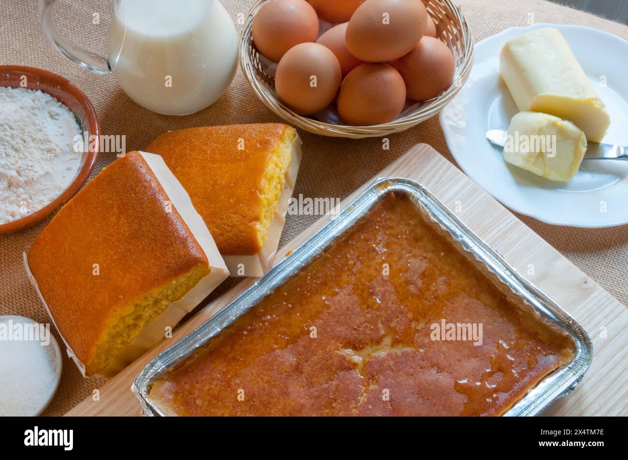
<question>Roughly how far is the baked custard dessert @ <372, 334> from the brown egg @ <307, 77> in the actual scene?</question>
<answer>about 17.2 cm</answer>
<question>Distance from the spot at pixel <143, 329> to the slice of sponge cake @ <122, 263>?</question>
<answer>about 4.4 cm</answer>
<question>how far away is the brown egg @ <307, 77> from the camera in this shot</question>
<answer>about 55.9 cm</answer>
